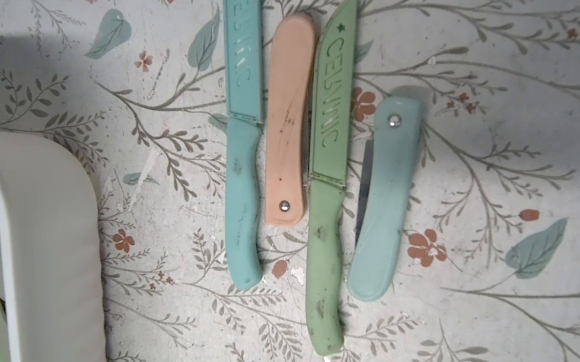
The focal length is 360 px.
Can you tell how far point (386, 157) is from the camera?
Approximately 17.5 cm.
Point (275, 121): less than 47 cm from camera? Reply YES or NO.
YES.
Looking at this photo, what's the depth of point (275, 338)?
Approximately 20.9 cm.
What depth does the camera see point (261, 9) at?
Approximately 19.5 cm.
